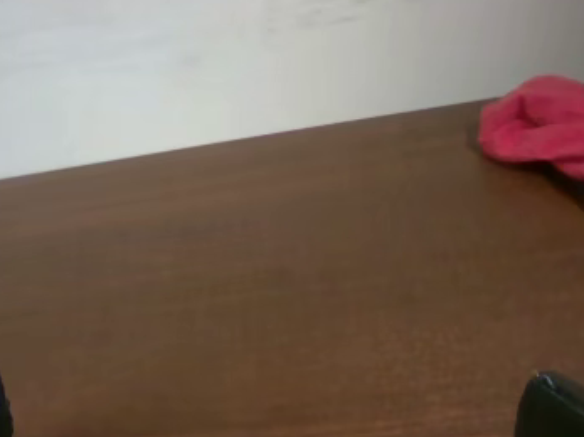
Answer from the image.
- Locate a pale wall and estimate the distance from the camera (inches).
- column 152, row 14, 22 inches
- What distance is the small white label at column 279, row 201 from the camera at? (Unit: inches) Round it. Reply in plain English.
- This image doesn't seem to have a small white label in it.
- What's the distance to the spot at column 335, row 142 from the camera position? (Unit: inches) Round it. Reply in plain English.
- Looking through the camera, the spot at column 335, row 142 is about 23 inches away.
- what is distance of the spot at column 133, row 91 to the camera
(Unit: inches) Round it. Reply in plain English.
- The spot at column 133, row 91 sits 23 inches from the camera.
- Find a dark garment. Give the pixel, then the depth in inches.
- I don't see the dark garment anywhere in the frame.
